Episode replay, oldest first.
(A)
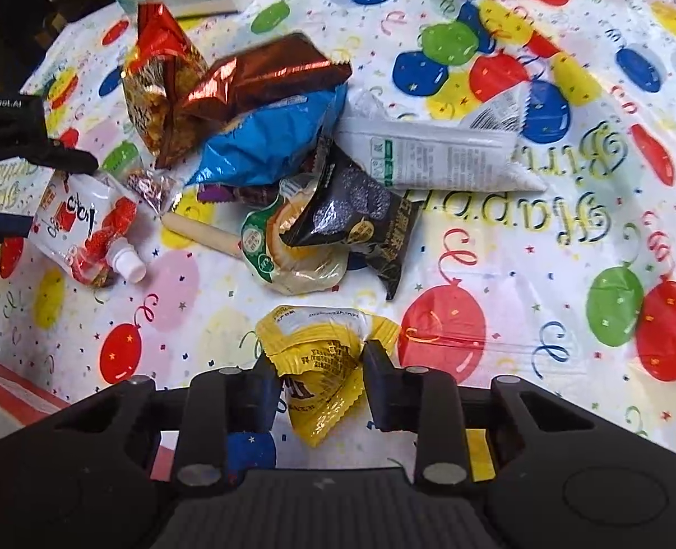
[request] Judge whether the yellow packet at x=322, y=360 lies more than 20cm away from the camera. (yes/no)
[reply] No
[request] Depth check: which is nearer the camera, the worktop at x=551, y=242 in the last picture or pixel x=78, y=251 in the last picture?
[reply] The worktop at x=551, y=242 in the last picture
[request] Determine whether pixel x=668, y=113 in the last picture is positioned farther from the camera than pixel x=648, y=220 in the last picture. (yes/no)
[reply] Yes
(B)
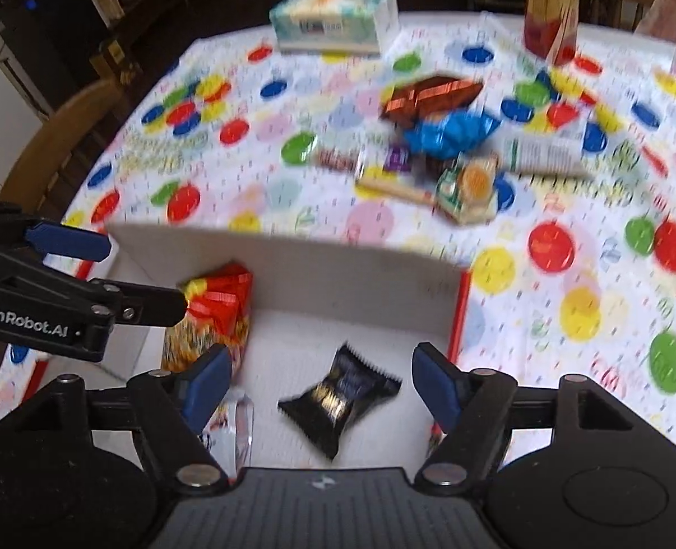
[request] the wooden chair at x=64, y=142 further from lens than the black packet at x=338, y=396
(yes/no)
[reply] Yes
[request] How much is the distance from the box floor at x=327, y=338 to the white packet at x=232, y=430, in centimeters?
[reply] 10.4cm
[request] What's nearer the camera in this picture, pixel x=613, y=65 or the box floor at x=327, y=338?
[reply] The box floor at x=327, y=338
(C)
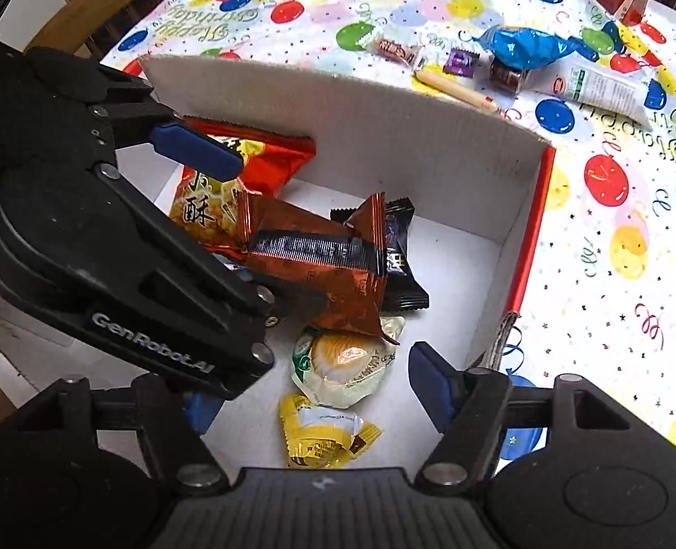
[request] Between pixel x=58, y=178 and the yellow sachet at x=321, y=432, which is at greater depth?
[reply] The yellow sachet at x=321, y=432
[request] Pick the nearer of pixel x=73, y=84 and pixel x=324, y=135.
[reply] Pixel x=73, y=84
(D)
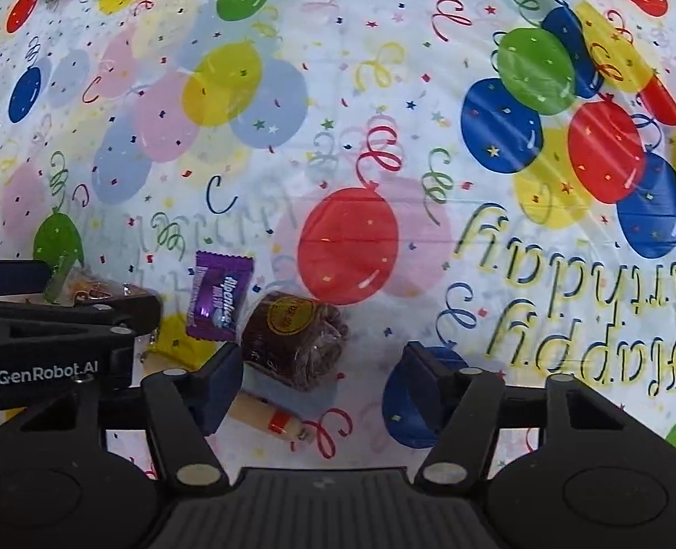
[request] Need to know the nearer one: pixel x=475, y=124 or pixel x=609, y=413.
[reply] Pixel x=609, y=413
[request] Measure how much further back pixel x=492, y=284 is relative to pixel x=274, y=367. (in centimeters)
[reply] 2.5cm
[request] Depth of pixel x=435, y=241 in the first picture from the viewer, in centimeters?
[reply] 21.9cm
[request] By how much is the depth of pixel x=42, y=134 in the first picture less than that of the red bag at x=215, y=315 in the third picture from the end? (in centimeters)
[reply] 11.0cm
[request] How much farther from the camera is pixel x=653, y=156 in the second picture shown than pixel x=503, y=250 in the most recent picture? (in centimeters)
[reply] 17.2cm
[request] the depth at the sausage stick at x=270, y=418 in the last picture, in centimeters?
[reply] 17.3cm
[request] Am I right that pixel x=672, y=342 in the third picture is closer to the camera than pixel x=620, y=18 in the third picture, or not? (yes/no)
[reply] Yes
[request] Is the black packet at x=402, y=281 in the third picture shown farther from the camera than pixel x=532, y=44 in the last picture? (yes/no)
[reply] Yes
